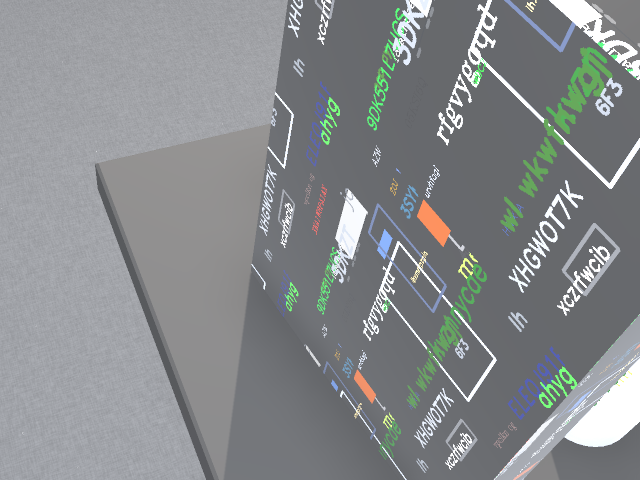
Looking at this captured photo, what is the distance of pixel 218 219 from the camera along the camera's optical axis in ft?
1.746

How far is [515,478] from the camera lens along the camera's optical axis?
0.421m

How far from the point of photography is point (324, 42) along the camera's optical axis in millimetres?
337

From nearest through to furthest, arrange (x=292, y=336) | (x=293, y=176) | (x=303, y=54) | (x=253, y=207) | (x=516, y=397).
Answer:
1. (x=516, y=397)
2. (x=303, y=54)
3. (x=293, y=176)
4. (x=292, y=336)
5. (x=253, y=207)

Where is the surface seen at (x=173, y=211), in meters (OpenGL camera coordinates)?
(-0.092, 0.018, -0.531)

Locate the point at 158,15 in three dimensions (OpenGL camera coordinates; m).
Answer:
(-0.310, 0.432, -1.626)

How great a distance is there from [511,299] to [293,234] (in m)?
0.161

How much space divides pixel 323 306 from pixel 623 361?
0.554 ft

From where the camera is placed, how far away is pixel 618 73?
22.2 cm

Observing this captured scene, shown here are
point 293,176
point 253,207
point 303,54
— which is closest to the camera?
point 303,54

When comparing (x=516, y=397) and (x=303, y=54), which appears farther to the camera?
(x=303, y=54)

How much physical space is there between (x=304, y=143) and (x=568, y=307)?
0.512 ft

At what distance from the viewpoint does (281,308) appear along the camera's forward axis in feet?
1.622

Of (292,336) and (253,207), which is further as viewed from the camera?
(253,207)

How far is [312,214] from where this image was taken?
1.343ft

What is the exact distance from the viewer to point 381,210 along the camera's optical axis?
1.156ft

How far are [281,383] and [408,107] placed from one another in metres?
0.217

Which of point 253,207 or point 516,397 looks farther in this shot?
point 253,207

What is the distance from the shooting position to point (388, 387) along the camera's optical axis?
415 mm

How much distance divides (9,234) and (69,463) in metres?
0.385

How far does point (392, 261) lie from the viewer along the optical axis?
36.2cm

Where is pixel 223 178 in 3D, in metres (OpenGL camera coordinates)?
(-0.063, 0.040, -0.552)

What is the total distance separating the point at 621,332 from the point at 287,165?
0.645 ft
